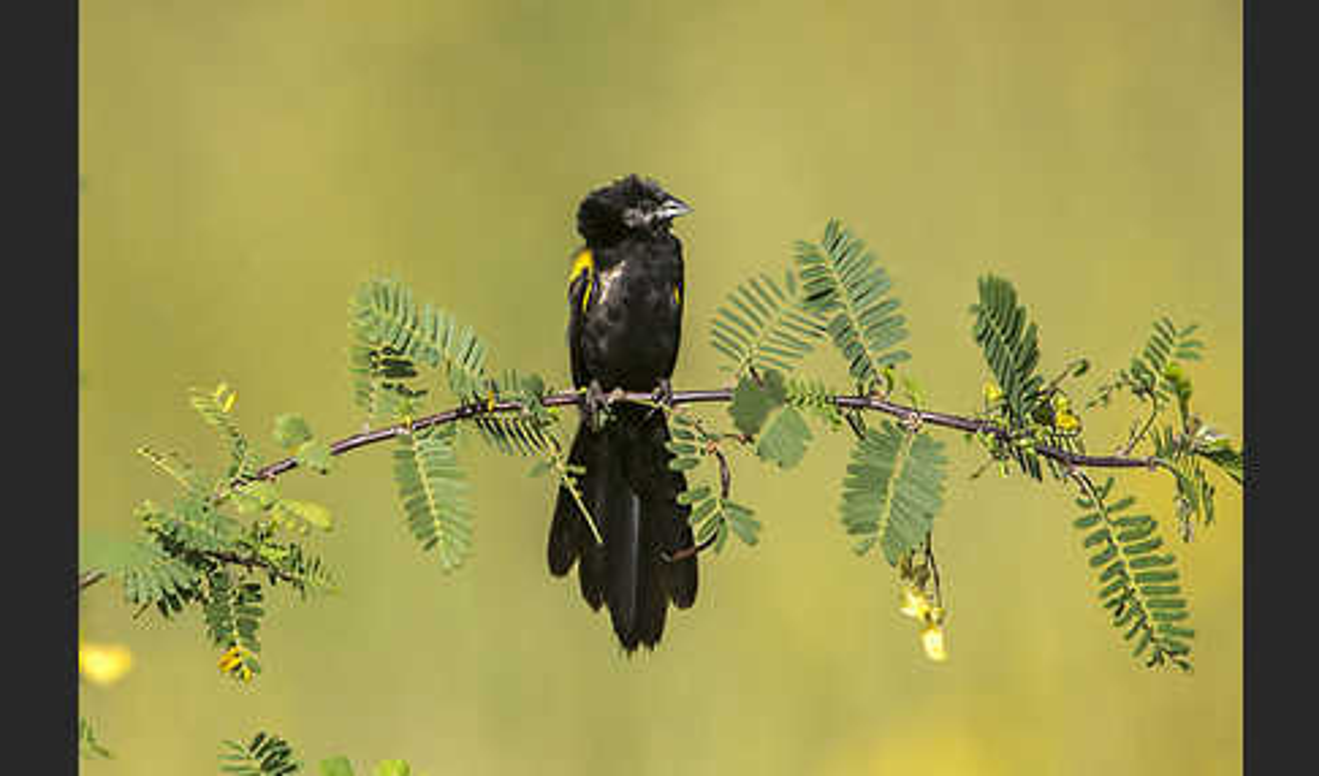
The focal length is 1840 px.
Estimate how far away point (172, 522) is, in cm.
70.1
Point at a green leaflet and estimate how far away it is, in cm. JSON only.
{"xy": [1135, 579], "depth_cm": 73.2}
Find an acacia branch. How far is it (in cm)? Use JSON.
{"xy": [682, 397], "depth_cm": 76.6}
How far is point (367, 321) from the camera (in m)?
0.755
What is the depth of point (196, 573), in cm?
71.4
